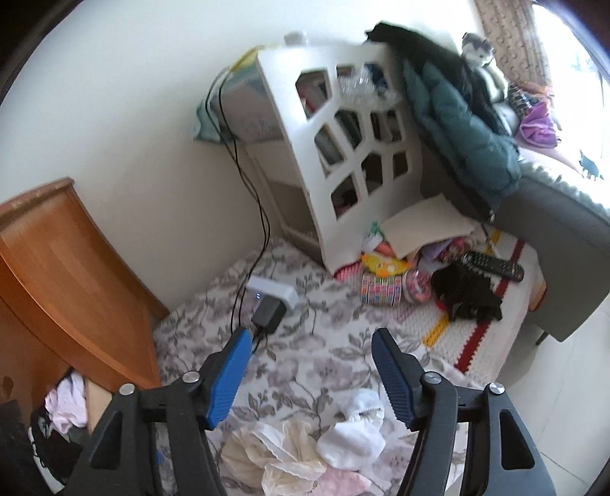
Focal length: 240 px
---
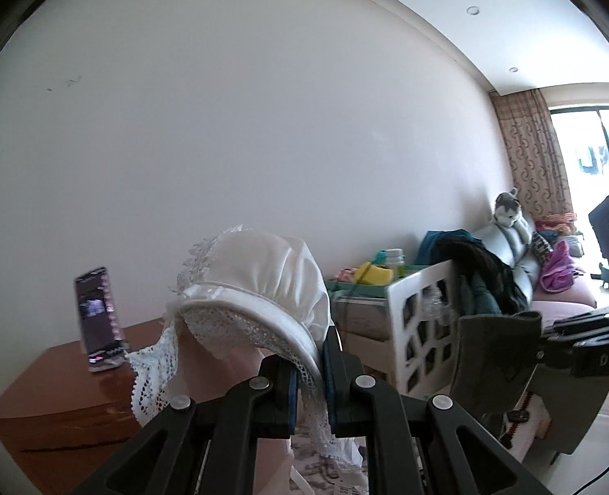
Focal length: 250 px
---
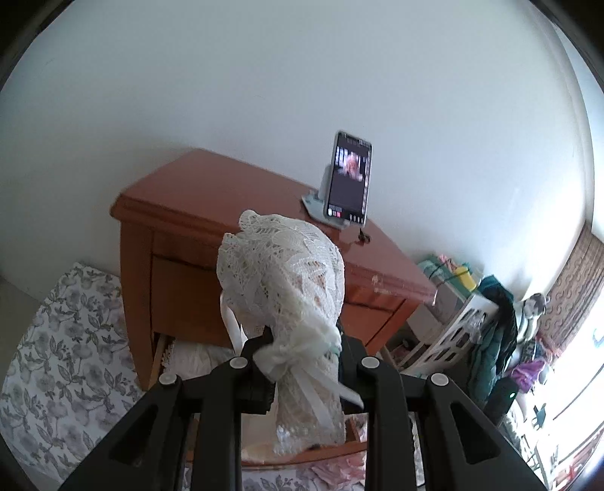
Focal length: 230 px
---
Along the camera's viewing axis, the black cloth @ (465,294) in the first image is 353 mm out.
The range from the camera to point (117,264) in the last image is 604 mm.
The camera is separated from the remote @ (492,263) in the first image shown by 403 mm.
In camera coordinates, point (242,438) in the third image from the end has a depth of 300 mm.
